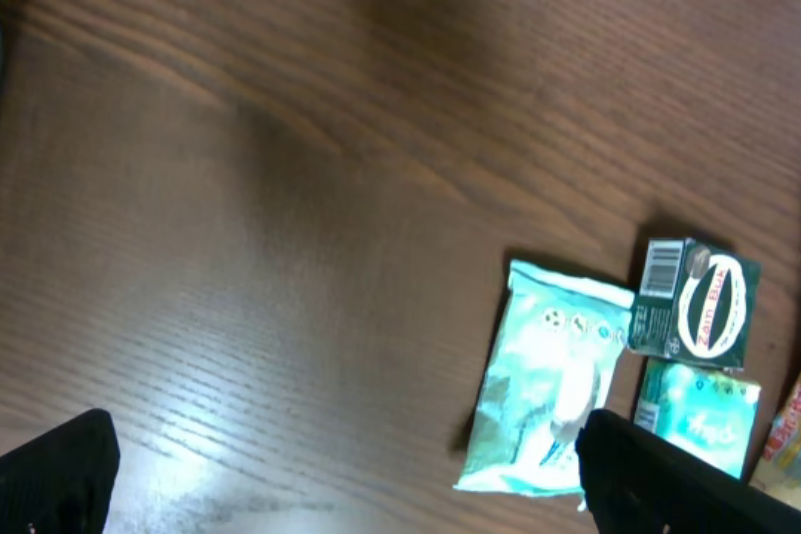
Question: If this photo were printed and then turned round through a full circle, which side would the barcode at pixel (663, 254) be on, left or right?
Answer: right

Question: Which vertical edge of the picture, left or right, is furthest from the white-green package at pixel (565, 324)?
Answer: left

